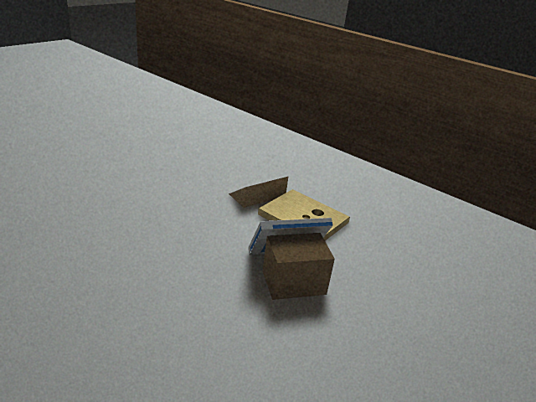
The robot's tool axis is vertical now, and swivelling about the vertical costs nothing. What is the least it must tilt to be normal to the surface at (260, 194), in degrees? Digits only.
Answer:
90
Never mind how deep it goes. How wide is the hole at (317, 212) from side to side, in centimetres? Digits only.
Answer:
2
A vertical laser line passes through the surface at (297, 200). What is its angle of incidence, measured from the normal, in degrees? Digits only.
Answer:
0
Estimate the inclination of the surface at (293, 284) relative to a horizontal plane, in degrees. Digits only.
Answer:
90
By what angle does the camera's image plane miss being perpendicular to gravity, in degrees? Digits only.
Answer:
59
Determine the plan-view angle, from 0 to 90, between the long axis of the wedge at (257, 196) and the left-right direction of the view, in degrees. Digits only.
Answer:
35
